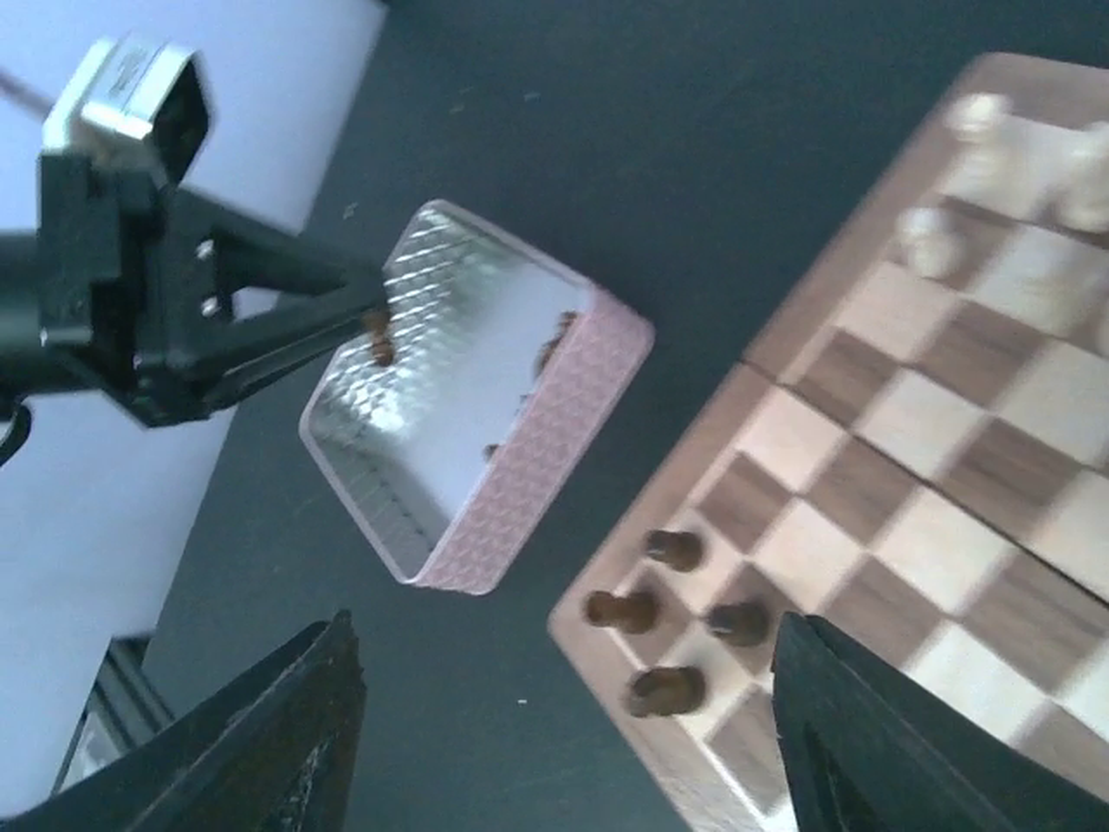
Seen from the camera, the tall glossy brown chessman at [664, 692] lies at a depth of 8.8 inches.
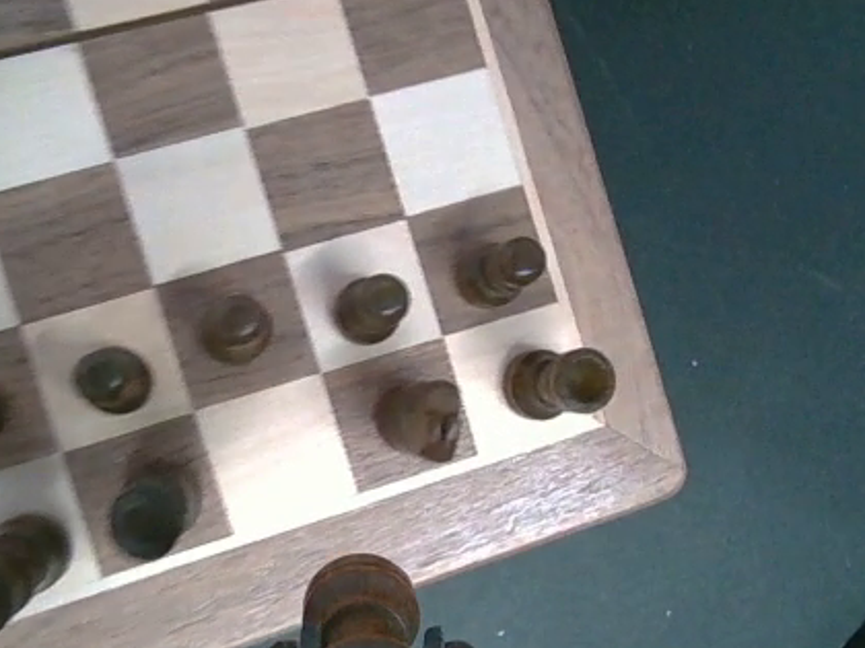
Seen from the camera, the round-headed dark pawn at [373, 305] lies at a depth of 6.6 inches.
